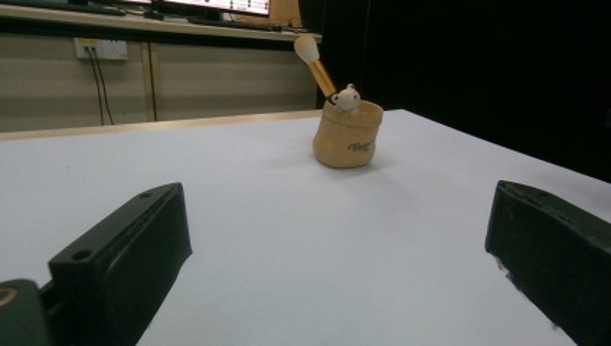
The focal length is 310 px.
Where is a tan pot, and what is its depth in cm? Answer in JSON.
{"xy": [346, 133], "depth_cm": 38.1}
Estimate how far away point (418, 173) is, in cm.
42.1
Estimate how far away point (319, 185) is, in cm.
35.8
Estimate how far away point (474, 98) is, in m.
1.011
